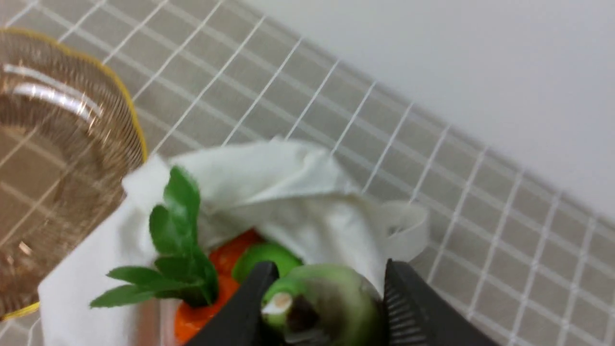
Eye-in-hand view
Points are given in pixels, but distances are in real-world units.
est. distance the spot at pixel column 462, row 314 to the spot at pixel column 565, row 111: 22.3 centimetres.
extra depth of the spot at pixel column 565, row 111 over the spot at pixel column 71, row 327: 19.3 centimetres.
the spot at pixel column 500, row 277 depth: 46.4 centimetres.
